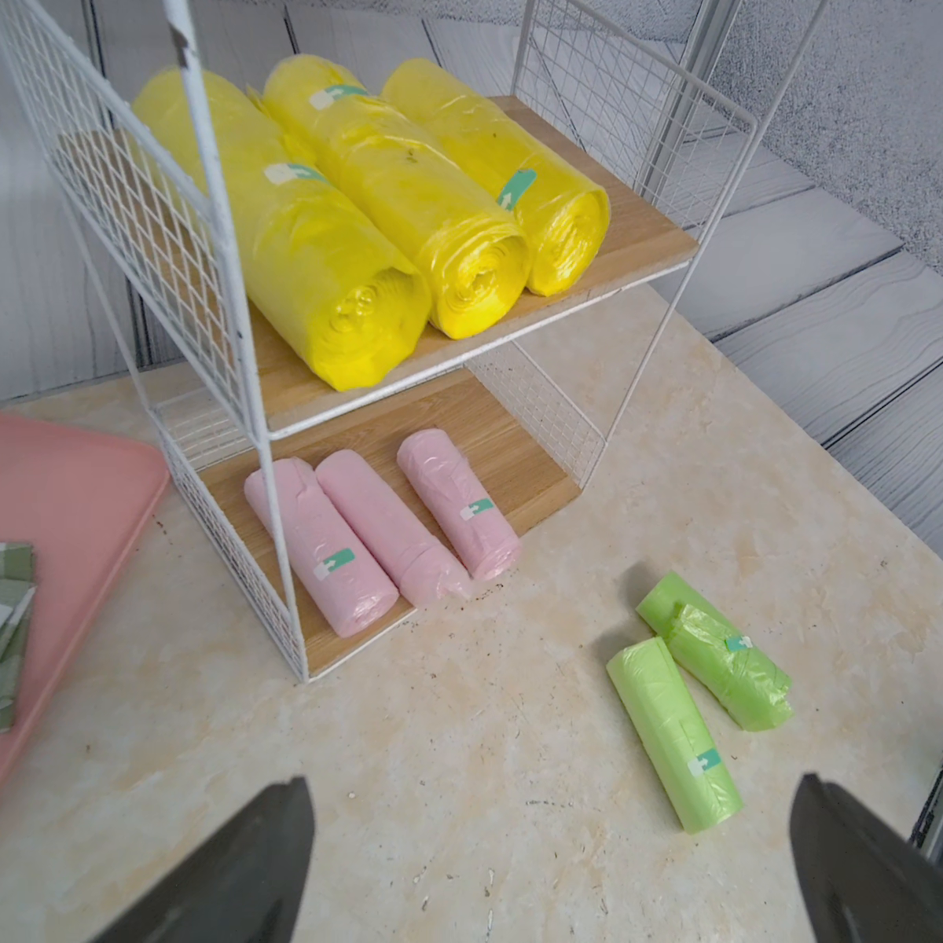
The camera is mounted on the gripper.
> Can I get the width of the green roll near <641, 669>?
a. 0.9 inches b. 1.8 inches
b. 1.8 inches
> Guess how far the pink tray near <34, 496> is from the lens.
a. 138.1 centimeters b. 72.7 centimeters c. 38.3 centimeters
c. 38.3 centimeters
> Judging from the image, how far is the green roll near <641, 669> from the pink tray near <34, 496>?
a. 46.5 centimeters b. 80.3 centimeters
a. 46.5 centimeters
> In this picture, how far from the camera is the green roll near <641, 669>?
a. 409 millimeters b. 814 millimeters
a. 409 millimeters
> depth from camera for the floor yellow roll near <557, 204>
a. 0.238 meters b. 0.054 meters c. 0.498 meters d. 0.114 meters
a. 0.238 meters
